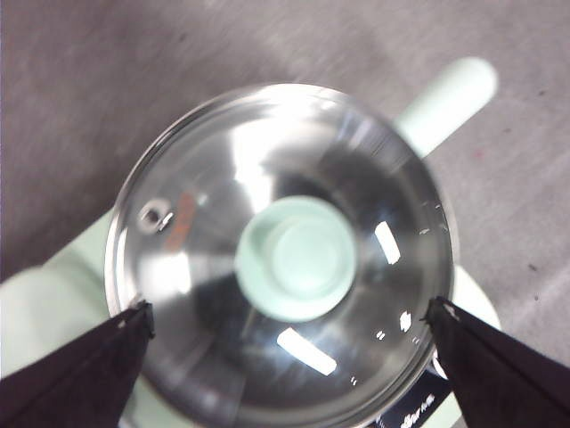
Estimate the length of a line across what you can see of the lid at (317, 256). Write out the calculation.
True span ≈ 15.5 cm
Edge pixels: (107, 256), (451, 256)
Apparent span = 451 - 107 = 344 px
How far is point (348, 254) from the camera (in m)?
0.149
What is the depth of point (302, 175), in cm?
19.5
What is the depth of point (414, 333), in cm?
19.0
